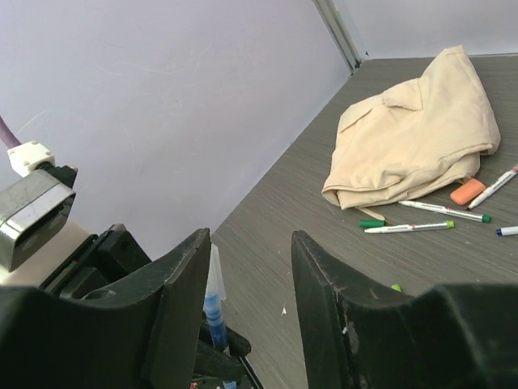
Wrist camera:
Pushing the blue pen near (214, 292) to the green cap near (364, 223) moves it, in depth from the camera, farther
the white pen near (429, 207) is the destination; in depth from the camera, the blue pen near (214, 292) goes farther
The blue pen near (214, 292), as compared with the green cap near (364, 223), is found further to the left in the image.
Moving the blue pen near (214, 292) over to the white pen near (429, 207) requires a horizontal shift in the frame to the right.
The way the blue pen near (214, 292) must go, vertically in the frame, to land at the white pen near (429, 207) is up.
